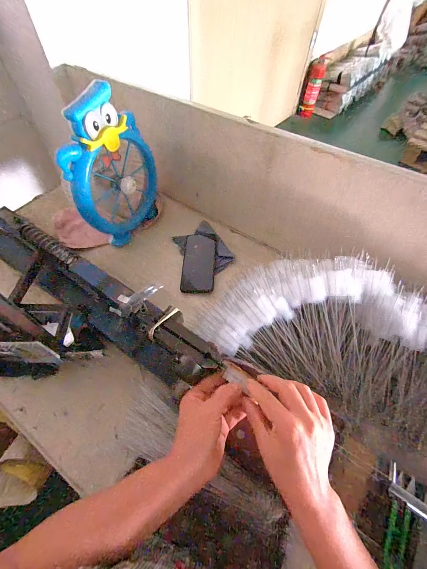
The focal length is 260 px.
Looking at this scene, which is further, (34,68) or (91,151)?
(34,68)

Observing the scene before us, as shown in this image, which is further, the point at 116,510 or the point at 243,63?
the point at 243,63

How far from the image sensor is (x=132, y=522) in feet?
0.849

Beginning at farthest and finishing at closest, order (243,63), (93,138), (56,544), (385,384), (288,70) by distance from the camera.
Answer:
(288,70) → (243,63) → (93,138) → (385,384) → (56,544)

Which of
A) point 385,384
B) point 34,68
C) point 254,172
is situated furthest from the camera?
point 34,68

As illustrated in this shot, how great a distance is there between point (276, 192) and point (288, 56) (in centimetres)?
219.5

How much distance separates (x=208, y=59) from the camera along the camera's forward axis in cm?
143.8

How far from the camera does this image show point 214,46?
1418 mm

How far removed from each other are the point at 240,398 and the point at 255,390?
2.8 centimetres

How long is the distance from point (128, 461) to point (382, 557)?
368mm

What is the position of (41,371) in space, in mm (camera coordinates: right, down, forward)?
(-319, 161, 486)

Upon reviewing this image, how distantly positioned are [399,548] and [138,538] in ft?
1.096

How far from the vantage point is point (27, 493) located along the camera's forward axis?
0.477 metres

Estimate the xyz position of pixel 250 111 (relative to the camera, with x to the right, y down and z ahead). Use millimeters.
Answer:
(298, -1405, 2133)

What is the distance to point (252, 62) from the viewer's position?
70.50 inches

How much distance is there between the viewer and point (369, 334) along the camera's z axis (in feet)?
1.456

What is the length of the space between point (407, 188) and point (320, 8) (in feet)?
8.131

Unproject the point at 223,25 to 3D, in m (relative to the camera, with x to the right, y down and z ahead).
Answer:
(0.054, -1.375, 1.391)

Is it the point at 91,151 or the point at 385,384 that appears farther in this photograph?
the point at 91,151

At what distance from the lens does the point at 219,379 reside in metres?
0.347

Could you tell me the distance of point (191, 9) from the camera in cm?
118.5

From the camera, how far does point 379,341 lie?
0.442m

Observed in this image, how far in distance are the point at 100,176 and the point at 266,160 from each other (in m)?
0.374
